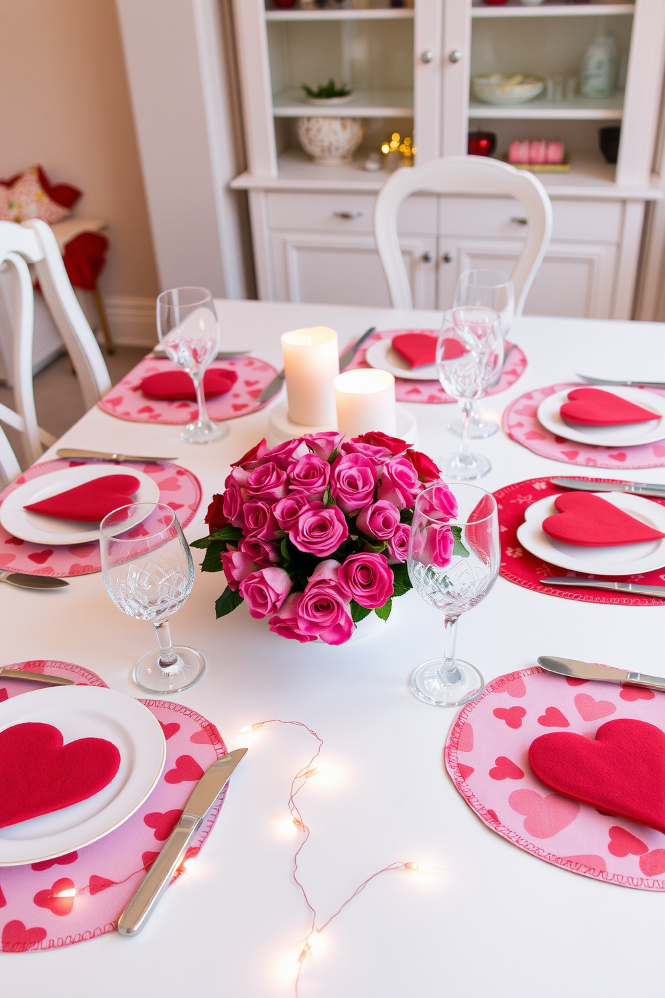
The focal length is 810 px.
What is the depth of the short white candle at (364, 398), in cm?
95.4
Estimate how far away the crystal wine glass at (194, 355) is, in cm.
121.0
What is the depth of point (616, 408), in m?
1.17
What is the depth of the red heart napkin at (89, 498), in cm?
102.9
